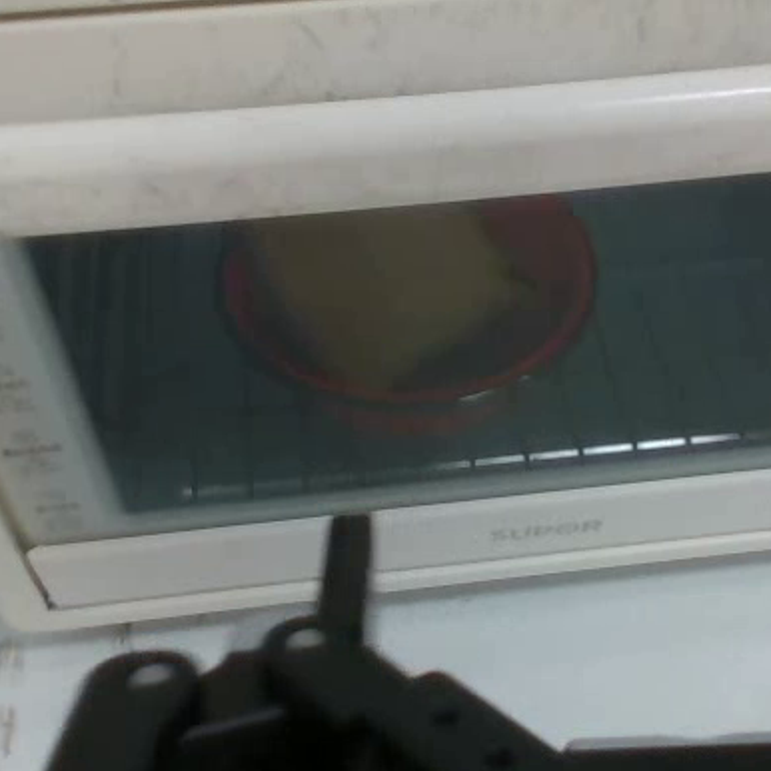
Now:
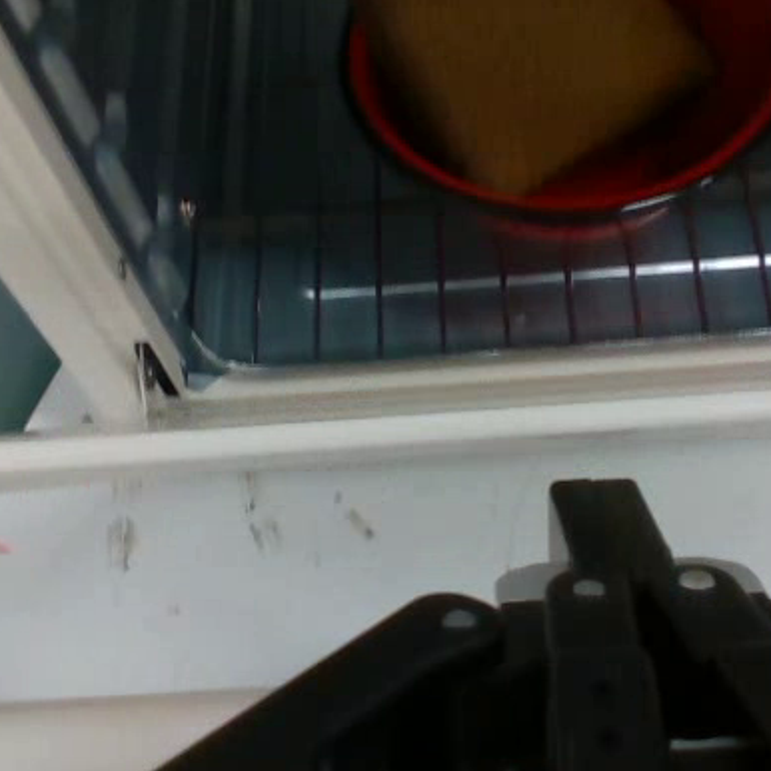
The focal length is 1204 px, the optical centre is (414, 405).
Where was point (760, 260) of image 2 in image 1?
[577, 448]
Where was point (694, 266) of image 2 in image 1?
[523, 454]
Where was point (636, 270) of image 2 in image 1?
[475, 459]
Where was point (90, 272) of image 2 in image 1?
out of view
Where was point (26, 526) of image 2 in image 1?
out of view
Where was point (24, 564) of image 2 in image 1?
out of view
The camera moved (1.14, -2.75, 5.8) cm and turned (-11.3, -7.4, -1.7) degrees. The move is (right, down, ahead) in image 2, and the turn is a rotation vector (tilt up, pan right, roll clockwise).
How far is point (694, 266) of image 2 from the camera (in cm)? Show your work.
Same point in image 1: (523, 454)
Lens distortion: small
Without the rotation = (523, 454) rotated by (11.3, 7.4, 1.7) degrees = (687, 219)
Parallax in y = 219 − 266 = -47 px
Pixels from centre = 219 − 405 = -186 px
Depth = (focal length × move down − pixels from centre × move ahead) / parallax = (1204 × (-2.75) − (-186) × 5.8) / (-47) = (-3311 − (-1078.8)) / (-47) = -2232.2 / (-47) = 47.5 cm
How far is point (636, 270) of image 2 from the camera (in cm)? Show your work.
Same point in image 1: (475, 459)
Lens distortion: small
Without the rotation = (475, 459) rotated by (11.3, 7.4, 1.7) degrees = (637, 223)
Parallax in y = 223 − 270 = -47 px
Pixels from centre = 223 − 405 = -182 px
Depth = (focal length × move down − pixels from centre × move ahead) / parallax = (1204 × (-2.75) − (-182) × 5.8) / (-47) = (-3311 − (-1055.6)) / (-47) = -2255.4 / (-47) = 48.0 cm
